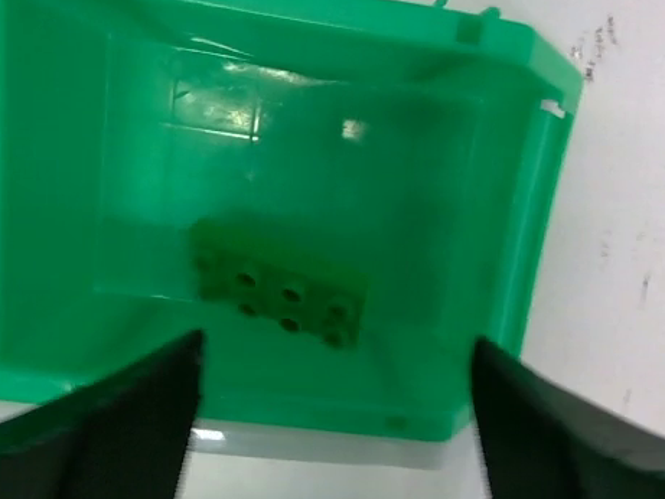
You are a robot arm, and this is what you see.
**Question:** How far is the spot at pixel (371, 273) from me, looking through this camera?
1. 235 mm
2. 342 mm
**Answer:** 1

**Question:** I need to know which is nearer the camera, the spot at pixel (157, 276) or the spot at pixel (276, 6).
1. the spot at pixel (157, 276)
2. the spot at pixel (276, 6)
**Answer:** 2

**Question:** Say how far the spot at pixel (157, 276) is from the spot at pixel (499, 43).
1. 249 mm
2. 96 mm
3. 155 mm
4. 59 mm
**Answer:** 3

**Question:** Which is farther away in this picture, the spot at pixel (163, 260) or the spot at pixel (319, 9)?
1. the spot at pixel (163, 260)
2. the spot at pixel (319, 9)
**Answer:** 1

**Question:** please estimate depth for the spot at pixel (629, 287)
1. 389 mm
2. 98 mm
3. 155 mm
4. 245 mm
**Answer:** 4

**Question:** Work out how far the spot at pixel (499, 43) is from the camera's viewpoint.
1. 96 mm
2. 148 mm
**Answer:** 2

**Question:** Now find how far the spot at pixel (629, 287) is from the spot at pixel (276, 6).
1. 835 mm
2. 403 mm
3. 195 mm
**Answer:** 3

